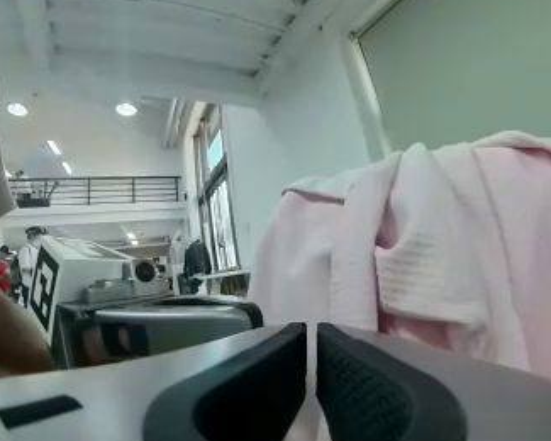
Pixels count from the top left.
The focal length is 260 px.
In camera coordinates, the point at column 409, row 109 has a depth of 4 ft.
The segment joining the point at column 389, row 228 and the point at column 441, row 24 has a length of 5 ft.
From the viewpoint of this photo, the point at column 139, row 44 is 6 ft away.
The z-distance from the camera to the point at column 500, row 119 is 3 ft.
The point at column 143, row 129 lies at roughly 16 ft from the camera.
